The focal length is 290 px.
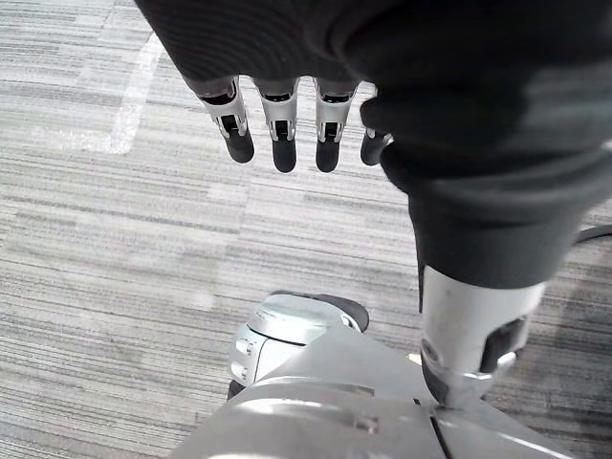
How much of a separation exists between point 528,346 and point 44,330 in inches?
33.71

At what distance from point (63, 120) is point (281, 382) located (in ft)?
2.618

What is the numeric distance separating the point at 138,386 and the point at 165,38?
0.585 m

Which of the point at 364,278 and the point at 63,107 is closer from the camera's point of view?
the point at 364,278

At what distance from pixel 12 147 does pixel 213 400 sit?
0.686 meters

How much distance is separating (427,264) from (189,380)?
0.545 metres

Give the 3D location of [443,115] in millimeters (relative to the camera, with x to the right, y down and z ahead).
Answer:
(22, -21, 50)

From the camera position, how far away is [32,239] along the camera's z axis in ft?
1.865

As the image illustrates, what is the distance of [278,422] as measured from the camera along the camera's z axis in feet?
0.334

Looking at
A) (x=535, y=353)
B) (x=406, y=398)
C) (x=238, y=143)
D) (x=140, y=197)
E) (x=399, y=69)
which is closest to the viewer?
(x=399, y=69)

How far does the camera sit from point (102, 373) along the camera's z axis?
50.6cm

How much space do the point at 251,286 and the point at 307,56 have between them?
48.3 centimetres

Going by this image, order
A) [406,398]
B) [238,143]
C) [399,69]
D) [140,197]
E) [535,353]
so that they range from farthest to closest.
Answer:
[140,197] → [535,353] → [238,143] → [406,398] → [399,69]

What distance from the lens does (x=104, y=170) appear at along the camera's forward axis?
0.601m

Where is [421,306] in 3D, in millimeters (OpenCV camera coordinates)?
(32, 20, 85)

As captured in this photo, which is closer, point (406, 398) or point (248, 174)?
point (406, 398)

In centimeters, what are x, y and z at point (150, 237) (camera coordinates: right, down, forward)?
(-31.6, -0.1, 56.0)

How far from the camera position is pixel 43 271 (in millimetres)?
553

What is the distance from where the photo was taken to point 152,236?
1.839ft

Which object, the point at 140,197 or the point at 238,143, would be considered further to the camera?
the point at 140,197

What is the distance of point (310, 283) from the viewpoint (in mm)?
525

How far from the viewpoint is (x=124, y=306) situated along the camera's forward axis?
530 mm

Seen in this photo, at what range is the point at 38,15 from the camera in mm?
718
